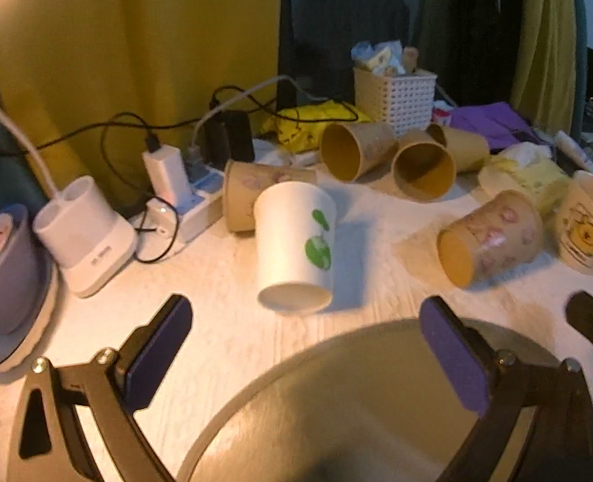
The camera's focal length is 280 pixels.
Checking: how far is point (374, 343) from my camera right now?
Depth: 18.0 centimetres.
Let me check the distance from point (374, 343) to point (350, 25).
About 62.5 centimetres, straight-line.
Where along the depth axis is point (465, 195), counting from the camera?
The depth is 29.5 centimetres.
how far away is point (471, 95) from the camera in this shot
Maybe 74.0 centimetres.
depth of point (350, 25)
I'd say 46.9 centimetres.
